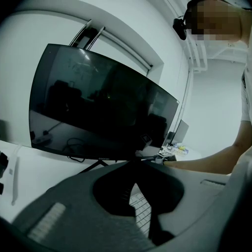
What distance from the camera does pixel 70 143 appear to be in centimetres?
23.1

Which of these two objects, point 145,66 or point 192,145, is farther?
point 192,145

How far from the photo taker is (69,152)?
0.24 meters

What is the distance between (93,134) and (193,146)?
2.05 meters

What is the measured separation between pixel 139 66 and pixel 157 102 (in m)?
0.76

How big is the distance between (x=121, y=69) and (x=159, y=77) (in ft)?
2.33

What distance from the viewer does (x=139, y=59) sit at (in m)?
0.67

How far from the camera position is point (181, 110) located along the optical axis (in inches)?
53.39

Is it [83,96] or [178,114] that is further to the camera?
[178,114]

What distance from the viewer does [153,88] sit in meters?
0.27

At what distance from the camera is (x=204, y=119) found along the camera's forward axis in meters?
1.17

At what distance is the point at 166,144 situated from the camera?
103.5 cm

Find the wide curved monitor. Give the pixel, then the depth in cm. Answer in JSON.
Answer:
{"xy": [100, 113], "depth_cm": 23.7}

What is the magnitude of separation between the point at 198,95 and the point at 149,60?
5.365 feet

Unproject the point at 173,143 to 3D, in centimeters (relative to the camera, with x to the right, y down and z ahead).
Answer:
(70.0, 27.4, 95.4)

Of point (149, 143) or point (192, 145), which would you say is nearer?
point (149, 143)

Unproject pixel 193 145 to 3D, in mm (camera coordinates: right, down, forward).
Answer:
(1570, 477, 1314)

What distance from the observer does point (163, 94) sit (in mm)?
291
